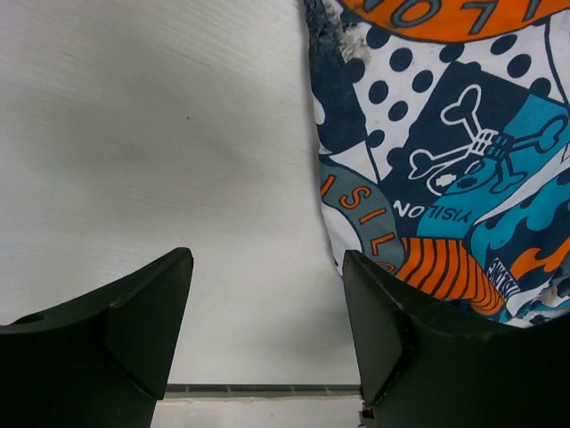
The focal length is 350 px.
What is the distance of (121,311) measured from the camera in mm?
86

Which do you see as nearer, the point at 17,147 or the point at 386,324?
the point at 386,324

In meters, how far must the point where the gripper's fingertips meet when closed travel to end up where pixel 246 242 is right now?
0.106

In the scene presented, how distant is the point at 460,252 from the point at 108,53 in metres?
0.270

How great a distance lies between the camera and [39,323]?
0.071 metres

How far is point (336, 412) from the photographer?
1.787 feet

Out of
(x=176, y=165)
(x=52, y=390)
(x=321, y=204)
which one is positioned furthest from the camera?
(x=321, y=204)

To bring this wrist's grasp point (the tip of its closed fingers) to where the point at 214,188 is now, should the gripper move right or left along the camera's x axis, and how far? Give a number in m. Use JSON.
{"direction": "left", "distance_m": 0.034}

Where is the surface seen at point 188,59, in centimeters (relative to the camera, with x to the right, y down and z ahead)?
(-4.2, -7.4, 16.3)

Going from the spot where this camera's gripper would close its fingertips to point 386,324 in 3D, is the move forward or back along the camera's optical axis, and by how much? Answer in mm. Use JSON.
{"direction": "back", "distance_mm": 61}

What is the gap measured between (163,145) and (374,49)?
120 mm

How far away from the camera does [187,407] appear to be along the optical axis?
16.12 inches

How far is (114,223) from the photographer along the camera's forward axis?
216mm

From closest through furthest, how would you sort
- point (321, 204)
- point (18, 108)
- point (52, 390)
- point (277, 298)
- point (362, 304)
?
point (52, 390)
point (362, 304)
point (18, 108)
point (321, 204)
point (277, 298)

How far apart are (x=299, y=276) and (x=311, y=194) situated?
0.289ft

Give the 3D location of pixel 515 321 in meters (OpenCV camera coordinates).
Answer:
(0.227, 0.100, 0.332)

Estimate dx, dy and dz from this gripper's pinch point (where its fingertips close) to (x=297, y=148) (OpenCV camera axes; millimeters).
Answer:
(17, -58, 60)

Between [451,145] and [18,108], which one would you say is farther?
[451,145]

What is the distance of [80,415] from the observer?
73mm

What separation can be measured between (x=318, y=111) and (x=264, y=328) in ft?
0.738

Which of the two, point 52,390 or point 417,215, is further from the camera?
point 417,215

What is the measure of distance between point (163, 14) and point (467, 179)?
20.3 centimetres

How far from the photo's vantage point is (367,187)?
0.223 m

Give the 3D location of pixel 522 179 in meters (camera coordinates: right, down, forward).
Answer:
(0.171, -0.026, 0.242)

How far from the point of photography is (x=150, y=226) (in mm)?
224

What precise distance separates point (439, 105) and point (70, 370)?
0.209 m

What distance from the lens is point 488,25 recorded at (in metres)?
0.176
